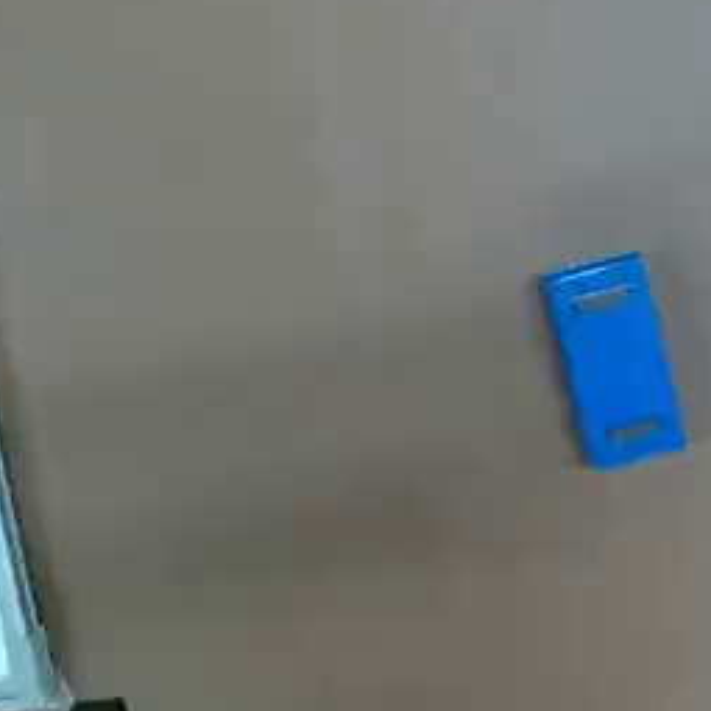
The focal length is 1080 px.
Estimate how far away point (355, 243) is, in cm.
59.4
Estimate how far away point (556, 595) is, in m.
0.619
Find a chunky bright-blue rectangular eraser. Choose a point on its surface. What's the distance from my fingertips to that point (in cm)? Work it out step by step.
Where the fingertips would meet: pixel (460, 700), depth ≈ 15.6 cm
Chunky bright-blue rectangular eraser: pixel (600, 302), depth ≈ 56.6 cm
Ahead = object depth - fingertip depth = 56.6 - 15.6 = 41.0 cm
Right of the fingertips ≈ 5.1 cm
Down from the fingertips ≈ -6.5 cm
Distance = √(ahead² + right² + down²) = √(41.0² + 5.1² + (-6.5)²) = 41.8 cm
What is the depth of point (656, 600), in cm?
61.8
